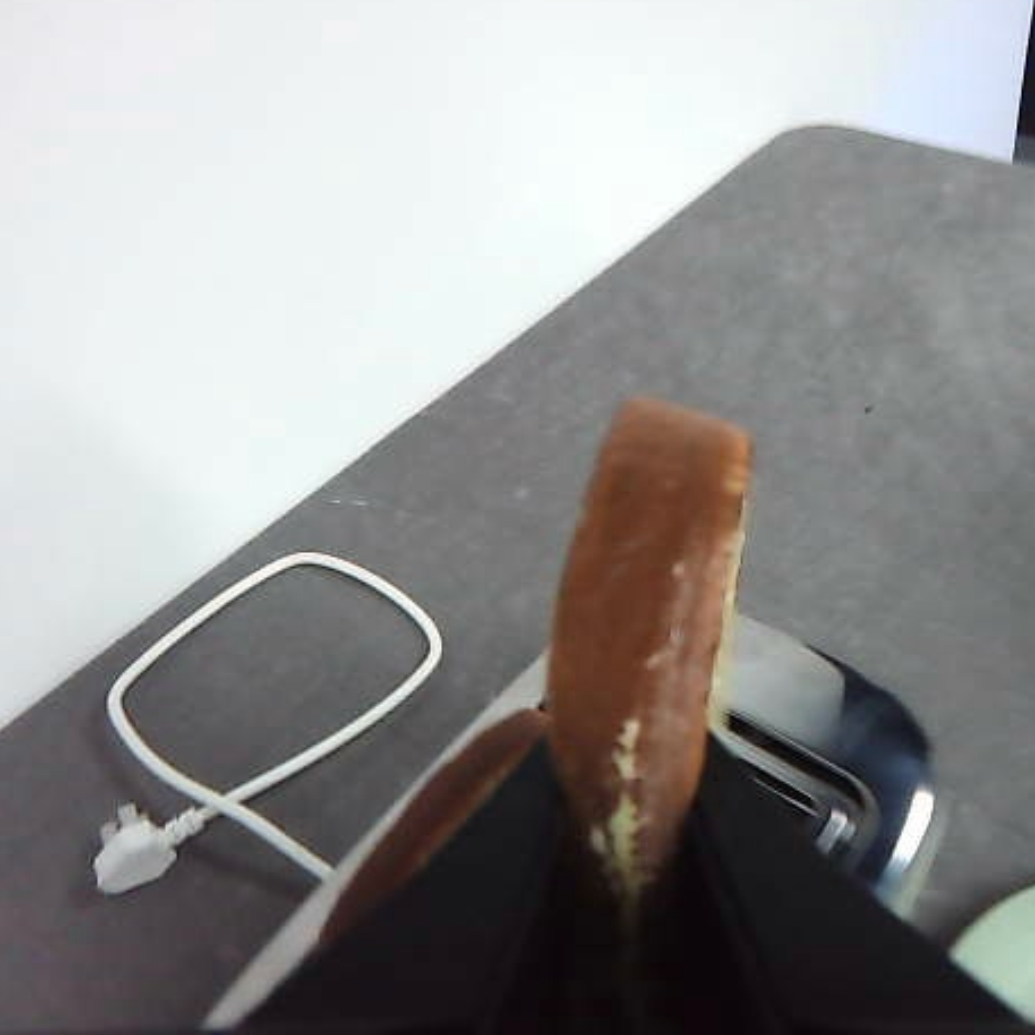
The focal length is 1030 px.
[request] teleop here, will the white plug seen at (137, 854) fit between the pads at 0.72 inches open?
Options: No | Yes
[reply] No
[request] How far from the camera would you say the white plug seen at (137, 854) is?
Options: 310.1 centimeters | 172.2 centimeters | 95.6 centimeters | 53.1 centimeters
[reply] 53.1 centimeters
